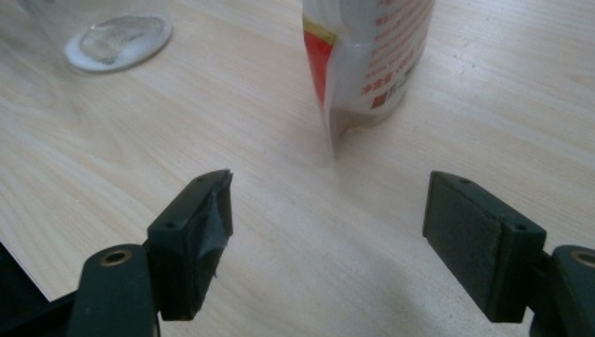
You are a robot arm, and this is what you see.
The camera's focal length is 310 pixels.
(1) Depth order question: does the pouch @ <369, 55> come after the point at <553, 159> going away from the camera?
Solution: no
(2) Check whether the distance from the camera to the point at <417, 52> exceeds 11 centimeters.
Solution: yes
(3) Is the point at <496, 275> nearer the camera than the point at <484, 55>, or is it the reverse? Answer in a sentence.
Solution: Pretty sure it's the point at <496, 275>.
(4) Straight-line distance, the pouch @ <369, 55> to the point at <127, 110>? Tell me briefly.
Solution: Approximately 15.1 centimeters.
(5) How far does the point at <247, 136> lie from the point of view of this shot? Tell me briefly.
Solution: Looks like 17.3 centimeters.
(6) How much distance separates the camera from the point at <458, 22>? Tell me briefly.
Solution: 21.7 centimeters from the camera.
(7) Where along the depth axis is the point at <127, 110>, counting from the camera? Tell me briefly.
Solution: Roughly 19.2 centimeters.
